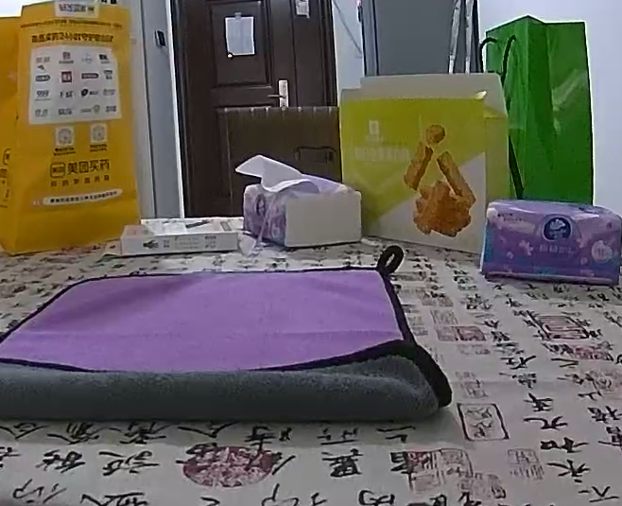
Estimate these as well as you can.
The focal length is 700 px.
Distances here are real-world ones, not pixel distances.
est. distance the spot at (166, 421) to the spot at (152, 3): 480.0 cm.
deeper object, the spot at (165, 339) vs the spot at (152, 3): The spot at (152, 3).
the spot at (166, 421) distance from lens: 34.0 cm.
